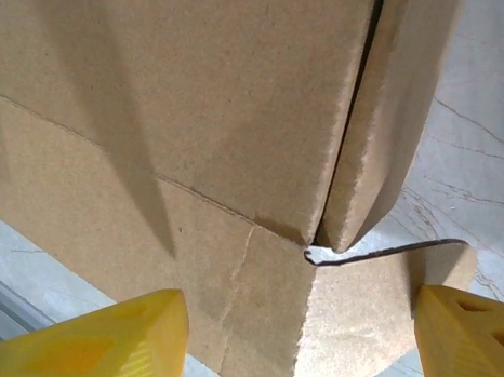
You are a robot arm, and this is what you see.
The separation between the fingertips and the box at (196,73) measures 56 mm.
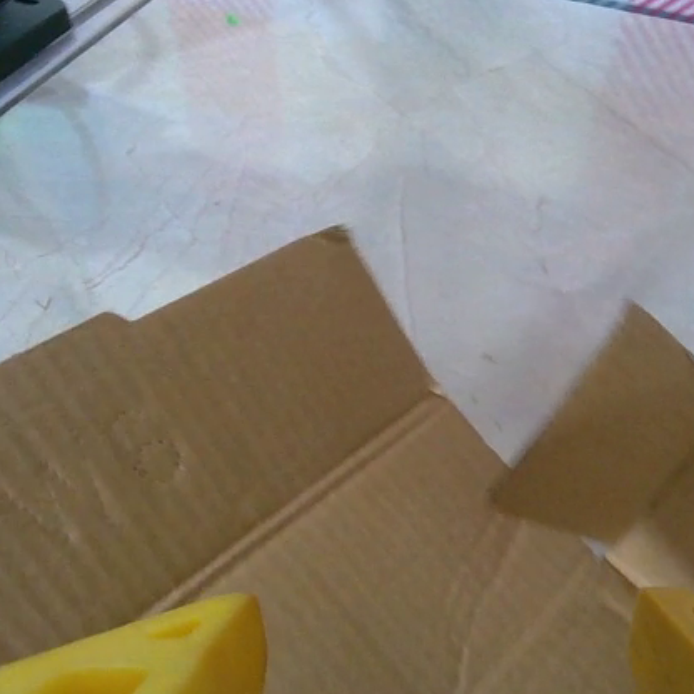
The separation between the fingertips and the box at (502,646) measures 55 mm.
